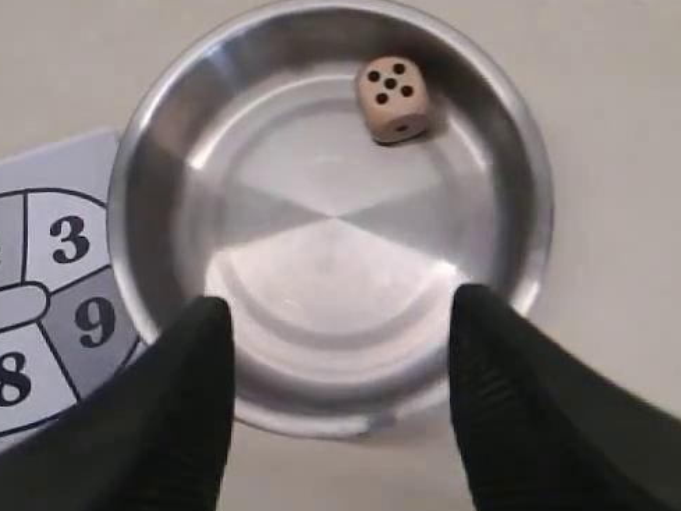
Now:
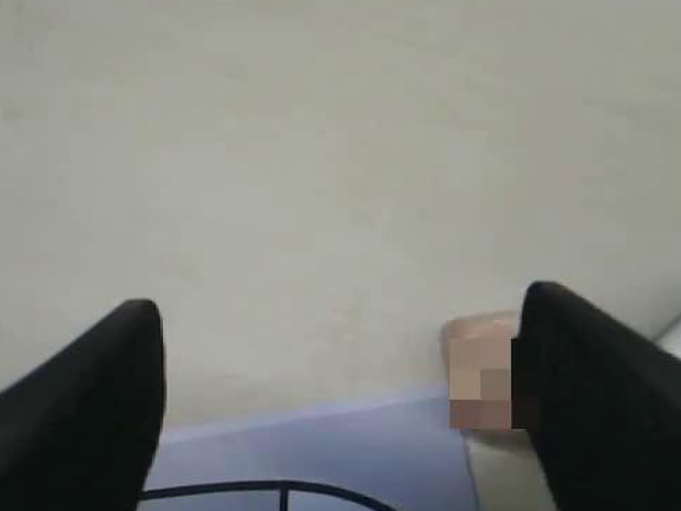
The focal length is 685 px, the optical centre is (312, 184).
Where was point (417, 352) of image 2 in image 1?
[100, 106]
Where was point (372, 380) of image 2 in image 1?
[74, 124]
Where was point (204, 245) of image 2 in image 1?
out of view
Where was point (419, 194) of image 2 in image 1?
[106, 14]
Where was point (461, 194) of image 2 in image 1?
[130, 12]
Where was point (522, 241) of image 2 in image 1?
[163, 35]
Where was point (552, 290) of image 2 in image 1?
on the gripper
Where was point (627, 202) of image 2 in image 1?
[224, 6]
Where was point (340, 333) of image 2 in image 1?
[56, 101]
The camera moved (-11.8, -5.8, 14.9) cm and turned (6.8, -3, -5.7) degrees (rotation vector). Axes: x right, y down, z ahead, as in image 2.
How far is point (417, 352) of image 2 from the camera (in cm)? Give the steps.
Match in image 1: (100, 106)
Lens distortion: small
Corrected for the turn = (100, 106) rotated by (-6.8, 3, 5.7) degrees = (145, 170)
Parallax in x = 145 - 417 = -272 px
Pixels from centre = 145 - 312 = -167 px
Depth = (focal length * move right - pixels from centre * move ahead) / parallax = (685 * (-11.8) - (-167) * 14.9) / (-272) = (-8083 - (-2488.3)) / (-272) = -5594.7 / (-272) = 20.6 cm
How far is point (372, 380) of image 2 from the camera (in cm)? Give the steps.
Match in image 1: (74, 124)
Lens distortion: small
Corrected for the turn = (74, 124) rotated by (-6.8, 3, 5.7) degrees = (118, 185)
Parallax in x = 118 - 372 = -254 px
Pixels from centre = 118 - 312 = -194 px
Depth = (focal length * move right - pixels from centre * move ahead) / parallax = (685 * (-11.8) - (-194) * 14.9) / (-254) = (-8083 - (-2890.6)) / (-254) = -5192.4 / (-254) = 20.4 cm
